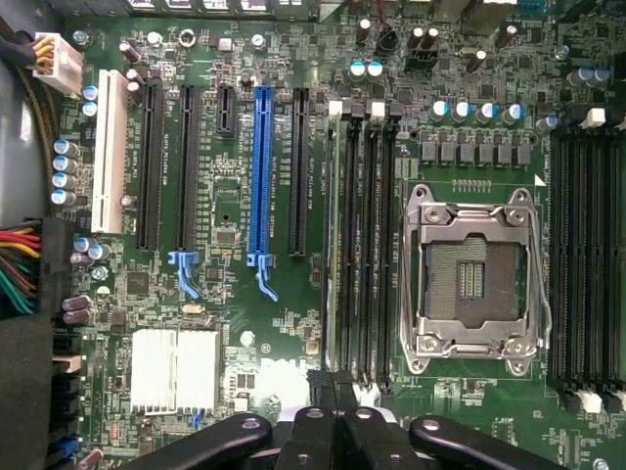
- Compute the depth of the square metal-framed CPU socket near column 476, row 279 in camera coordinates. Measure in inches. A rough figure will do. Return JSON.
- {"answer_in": 8}
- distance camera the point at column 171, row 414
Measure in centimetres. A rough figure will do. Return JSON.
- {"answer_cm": 21}
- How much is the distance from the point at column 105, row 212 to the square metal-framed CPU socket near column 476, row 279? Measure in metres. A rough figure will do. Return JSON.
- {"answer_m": 0.20}
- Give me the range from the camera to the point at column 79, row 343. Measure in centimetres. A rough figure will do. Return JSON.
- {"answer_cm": 21}
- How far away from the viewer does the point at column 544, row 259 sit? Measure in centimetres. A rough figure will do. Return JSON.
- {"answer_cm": 22}
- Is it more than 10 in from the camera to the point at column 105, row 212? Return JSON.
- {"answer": false}
